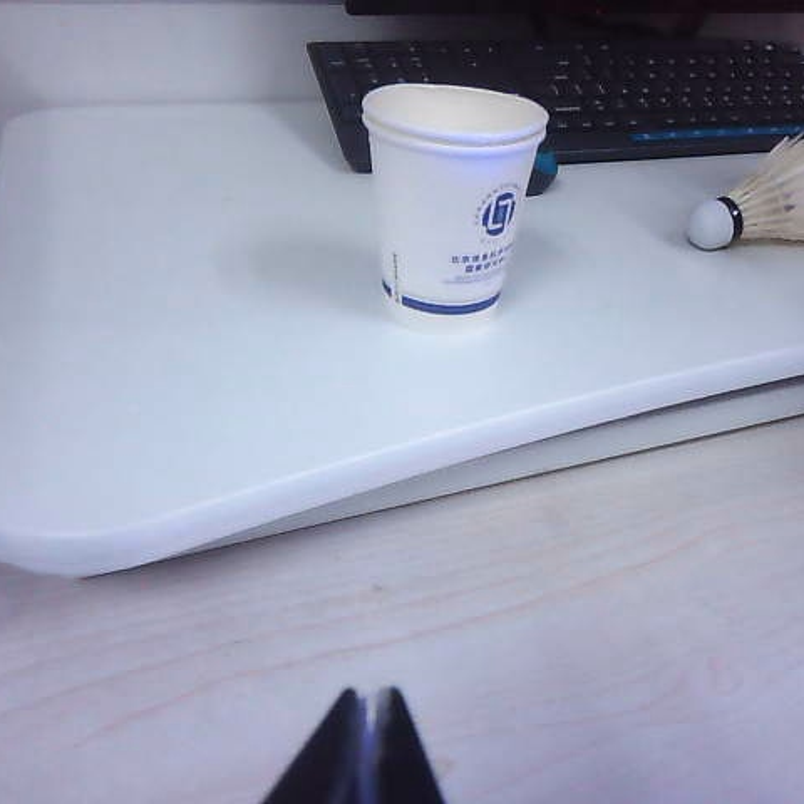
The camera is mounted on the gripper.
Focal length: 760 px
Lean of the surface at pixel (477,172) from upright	6°
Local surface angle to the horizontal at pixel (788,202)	89°
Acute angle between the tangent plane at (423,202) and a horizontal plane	82°
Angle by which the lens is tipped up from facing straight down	53°
